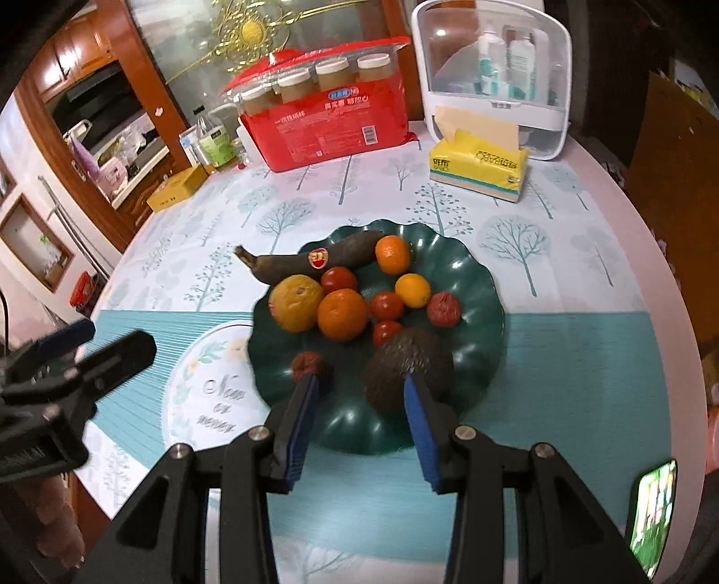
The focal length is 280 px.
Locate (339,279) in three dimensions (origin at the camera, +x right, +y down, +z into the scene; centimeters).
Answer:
(-2.0, -2.8, 26.1)

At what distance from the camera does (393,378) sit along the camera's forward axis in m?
0.177

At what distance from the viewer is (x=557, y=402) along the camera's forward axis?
0.608 ft

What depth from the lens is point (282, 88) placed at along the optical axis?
331 mm

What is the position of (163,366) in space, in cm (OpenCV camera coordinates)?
(-26.7, 7.8, 29.7)

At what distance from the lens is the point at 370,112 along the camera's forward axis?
1.246 feet

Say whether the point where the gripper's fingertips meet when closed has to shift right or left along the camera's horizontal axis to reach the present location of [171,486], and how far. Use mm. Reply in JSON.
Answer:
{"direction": "left", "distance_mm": 49}

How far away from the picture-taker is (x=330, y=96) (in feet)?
1.135

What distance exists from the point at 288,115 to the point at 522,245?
41.0 centimetres

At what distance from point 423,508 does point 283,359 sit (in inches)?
7.27

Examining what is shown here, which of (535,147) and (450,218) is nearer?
(450,218)

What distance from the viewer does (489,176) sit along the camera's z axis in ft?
0.999

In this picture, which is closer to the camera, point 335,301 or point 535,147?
point 335,301

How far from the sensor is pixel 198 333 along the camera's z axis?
312mm

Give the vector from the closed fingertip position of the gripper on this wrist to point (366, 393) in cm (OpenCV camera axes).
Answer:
(0.3, 2.7, 7.1)

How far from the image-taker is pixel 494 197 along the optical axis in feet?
1.071

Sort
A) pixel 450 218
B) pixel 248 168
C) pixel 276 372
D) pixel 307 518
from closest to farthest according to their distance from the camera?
pixel 307 518 → pixel 276 372 → pixel 450 218 → pixel 248 168

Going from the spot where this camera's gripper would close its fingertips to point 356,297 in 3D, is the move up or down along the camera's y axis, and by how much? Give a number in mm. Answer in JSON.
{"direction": "up", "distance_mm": 46}

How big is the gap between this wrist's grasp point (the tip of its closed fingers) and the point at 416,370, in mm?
56

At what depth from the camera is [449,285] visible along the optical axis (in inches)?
10.10

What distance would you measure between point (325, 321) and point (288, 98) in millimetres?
390

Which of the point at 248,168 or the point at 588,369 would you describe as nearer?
the point at 588,369

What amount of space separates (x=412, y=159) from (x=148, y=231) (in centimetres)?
66.0

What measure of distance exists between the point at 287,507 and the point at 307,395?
0.173 metres

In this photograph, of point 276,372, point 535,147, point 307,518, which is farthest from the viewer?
point 535,147

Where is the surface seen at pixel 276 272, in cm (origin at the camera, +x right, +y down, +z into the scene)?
(-8.4, -3.6, 26.3)
